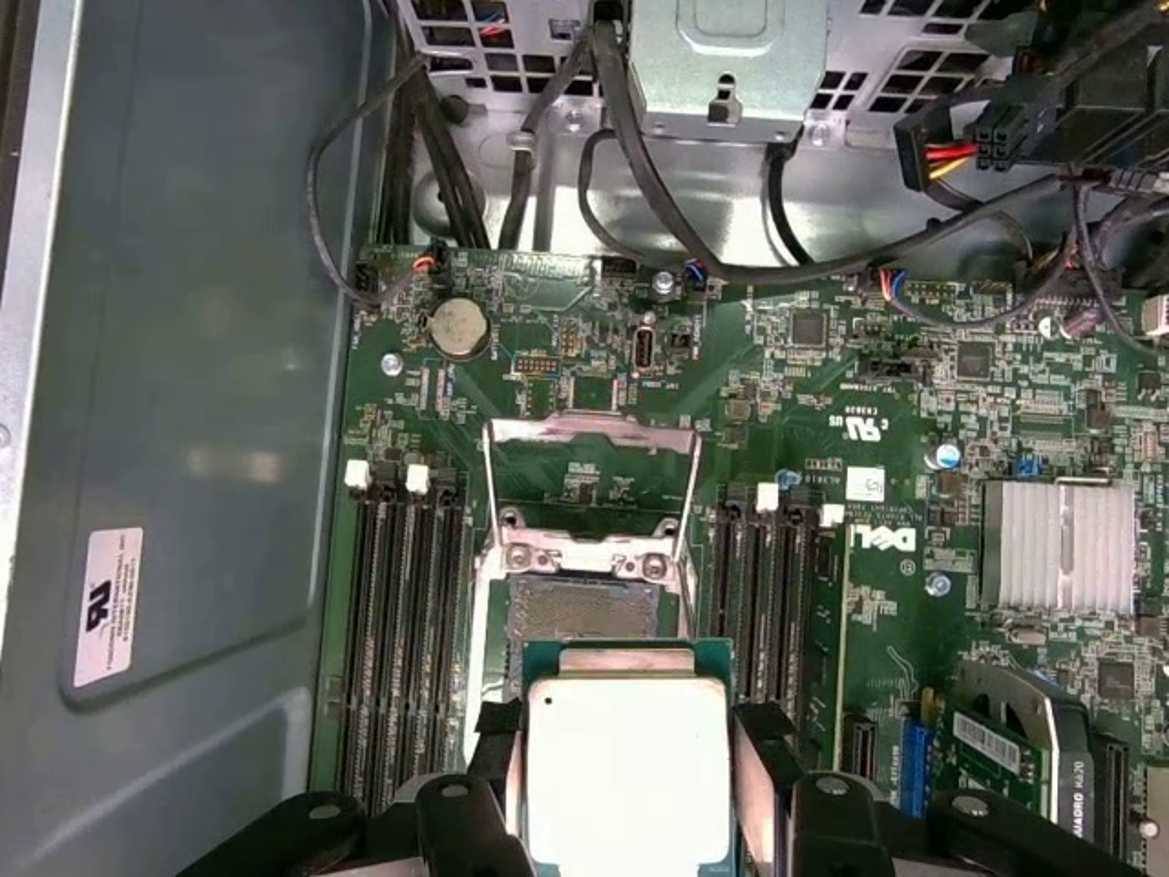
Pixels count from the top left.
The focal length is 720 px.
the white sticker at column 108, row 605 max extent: 1.2 inches.
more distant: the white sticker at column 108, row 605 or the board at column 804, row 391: The board.
